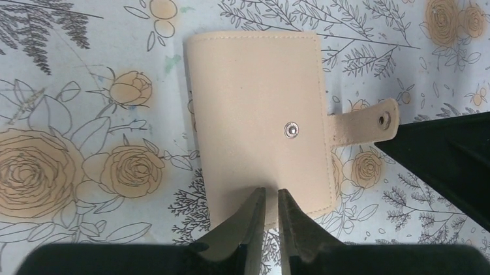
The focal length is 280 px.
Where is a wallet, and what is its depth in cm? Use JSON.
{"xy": [269, 133], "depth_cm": 15.0}
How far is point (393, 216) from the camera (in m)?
0.209
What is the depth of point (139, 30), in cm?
13.6
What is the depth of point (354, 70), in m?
0.190
